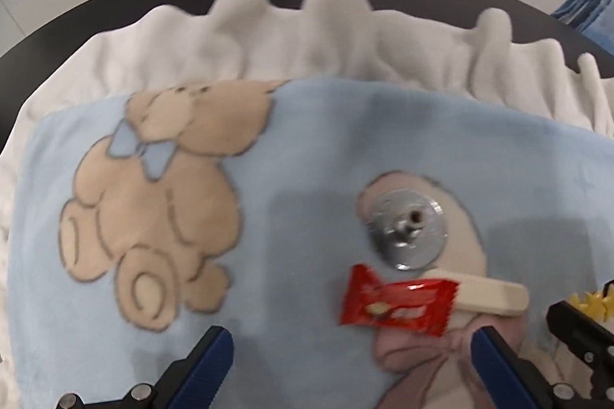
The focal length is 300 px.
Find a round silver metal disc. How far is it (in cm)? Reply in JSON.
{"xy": [407, 222], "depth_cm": 12.5}
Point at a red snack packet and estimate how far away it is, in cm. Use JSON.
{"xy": [414, 304], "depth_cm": 12.1}
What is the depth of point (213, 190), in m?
0.123
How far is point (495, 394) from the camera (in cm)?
8.6
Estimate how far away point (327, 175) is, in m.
0.135
